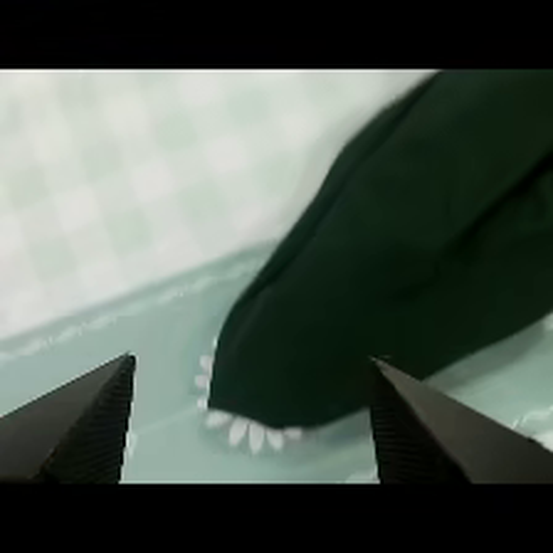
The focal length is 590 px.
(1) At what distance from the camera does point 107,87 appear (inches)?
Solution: 23.3 inches
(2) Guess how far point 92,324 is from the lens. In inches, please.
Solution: 22.1 inches
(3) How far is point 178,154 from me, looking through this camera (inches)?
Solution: 22.8 inches
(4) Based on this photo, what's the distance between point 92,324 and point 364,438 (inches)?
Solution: 10.8 inches
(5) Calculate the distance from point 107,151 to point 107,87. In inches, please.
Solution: 2.6 inches
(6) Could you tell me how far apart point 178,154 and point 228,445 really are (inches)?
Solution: 11.1 inches
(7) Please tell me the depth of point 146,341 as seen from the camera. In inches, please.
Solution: 22.0 inches
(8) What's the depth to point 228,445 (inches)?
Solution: 21.4 inches
